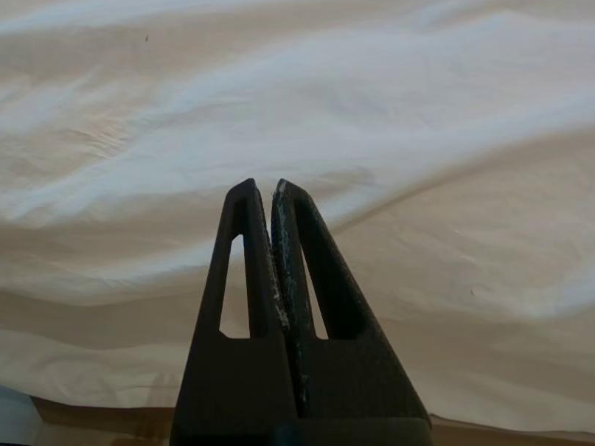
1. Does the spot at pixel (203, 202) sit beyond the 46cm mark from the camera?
no
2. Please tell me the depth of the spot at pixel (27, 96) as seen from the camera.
24.6cm
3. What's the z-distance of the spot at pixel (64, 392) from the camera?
39.2cm
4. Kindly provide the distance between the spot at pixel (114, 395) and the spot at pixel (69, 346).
5.6cm
